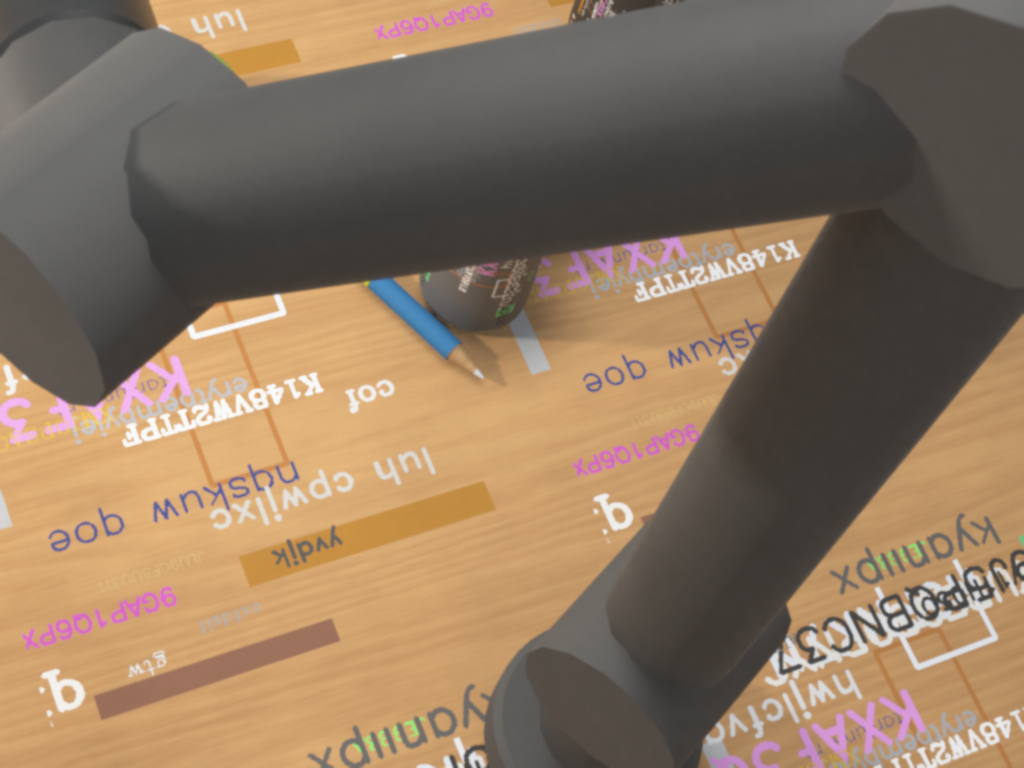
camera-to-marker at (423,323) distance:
110.0 centimetres
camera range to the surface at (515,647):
103.3 centimetres
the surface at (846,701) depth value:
105.6 centimetres
